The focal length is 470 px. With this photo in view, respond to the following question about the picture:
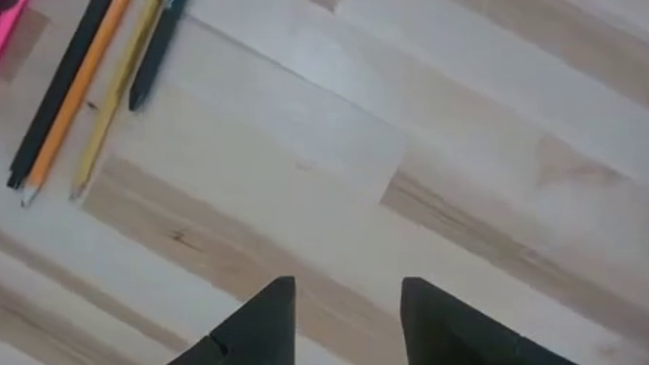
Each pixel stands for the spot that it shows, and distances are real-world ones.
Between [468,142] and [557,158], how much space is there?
0.06 m

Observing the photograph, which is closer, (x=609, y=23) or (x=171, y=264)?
(x=171, y=264)

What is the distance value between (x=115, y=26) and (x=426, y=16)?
0.19 metres

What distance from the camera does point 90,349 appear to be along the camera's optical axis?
261mm

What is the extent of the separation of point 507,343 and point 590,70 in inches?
11.15

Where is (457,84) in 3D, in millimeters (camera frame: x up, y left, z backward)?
(59, -81, -295)

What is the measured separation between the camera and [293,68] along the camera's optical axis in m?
0.29

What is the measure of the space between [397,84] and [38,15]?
0.22 metres

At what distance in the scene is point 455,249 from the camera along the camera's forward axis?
0.28 m

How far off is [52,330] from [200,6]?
0.21 metres

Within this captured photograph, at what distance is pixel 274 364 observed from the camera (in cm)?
7.2

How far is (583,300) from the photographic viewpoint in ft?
0.93

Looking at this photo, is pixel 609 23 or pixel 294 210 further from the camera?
pixel 609 23

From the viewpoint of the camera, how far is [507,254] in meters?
0.28

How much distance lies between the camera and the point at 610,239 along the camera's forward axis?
0.949ft

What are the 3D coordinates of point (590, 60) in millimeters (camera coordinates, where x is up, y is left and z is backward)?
(75, -165, -302)

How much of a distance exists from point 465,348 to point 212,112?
23.8cm

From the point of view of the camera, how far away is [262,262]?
0.898ft

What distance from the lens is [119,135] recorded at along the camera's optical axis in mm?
277

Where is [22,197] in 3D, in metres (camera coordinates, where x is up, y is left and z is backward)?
(-0.009, 0.178, -0.267)

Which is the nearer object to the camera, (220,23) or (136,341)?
(136,341)
